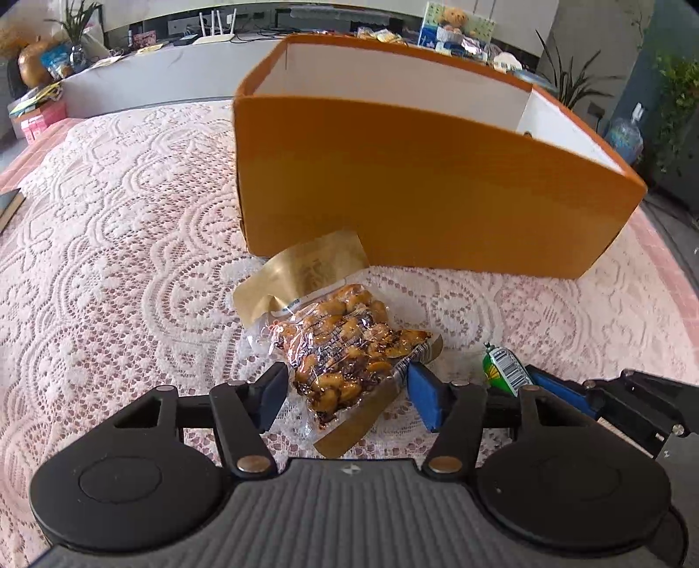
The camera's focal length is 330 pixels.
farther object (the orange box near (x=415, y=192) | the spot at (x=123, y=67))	spot at (x=123, y=67)
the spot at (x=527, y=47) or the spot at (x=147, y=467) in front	spot at (x=147, y=467)
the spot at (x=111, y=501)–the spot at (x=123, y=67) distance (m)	1.904
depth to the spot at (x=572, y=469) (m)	0.049
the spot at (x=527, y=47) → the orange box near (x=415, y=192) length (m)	1.942
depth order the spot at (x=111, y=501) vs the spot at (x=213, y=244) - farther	spot at (x=213, y=244)
